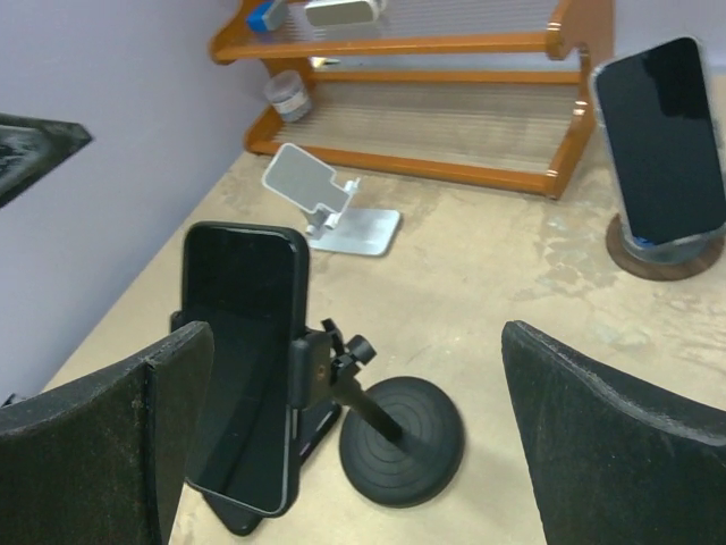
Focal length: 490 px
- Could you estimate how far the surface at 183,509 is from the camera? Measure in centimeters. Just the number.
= 47.6
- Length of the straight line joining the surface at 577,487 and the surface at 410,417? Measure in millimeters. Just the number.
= 336
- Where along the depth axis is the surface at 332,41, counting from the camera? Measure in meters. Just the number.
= 0.576
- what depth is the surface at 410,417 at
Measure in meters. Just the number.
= 0.424
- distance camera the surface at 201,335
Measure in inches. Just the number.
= 5.4
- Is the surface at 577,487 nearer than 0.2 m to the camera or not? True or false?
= true
